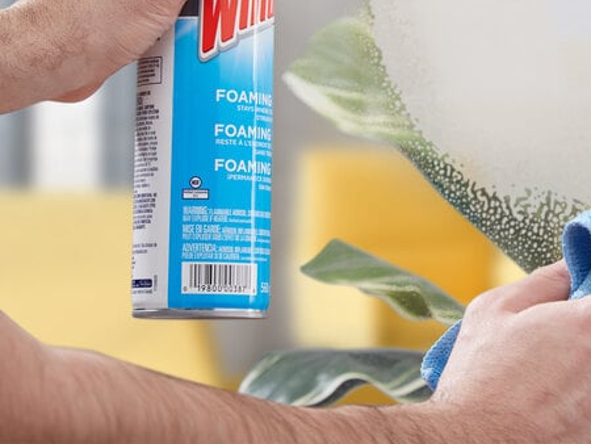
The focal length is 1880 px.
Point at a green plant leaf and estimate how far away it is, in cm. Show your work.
Position in the image: (386, 118)
Opposite edges: (307, 47), (560, 255)
Span in pixels = √((560 - 307)² + (255 - 47)²) = 328 px
Actual span ≈ 19.9 cm
Distance = focal length · actual span / span in pixels = 1880 · 19.9 / 328 = 114.1 cm
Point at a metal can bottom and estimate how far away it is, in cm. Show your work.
Position in the image: (197, 313)
Opposite edges: (131, 311), (267, 313)
Span in pixels = √((267 - 131)² + (313 - 311)²) = 136 px
Actual span ≈ 6.5 cm
Distance = focal length · actual span / span in pixels = 1880 · 6.5 / 136 = 89.9 cm
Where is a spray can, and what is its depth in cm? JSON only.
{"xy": [206, 124], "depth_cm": 92.4}
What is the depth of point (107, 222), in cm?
120.0
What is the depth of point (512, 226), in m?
1.11
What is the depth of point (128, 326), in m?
1.19
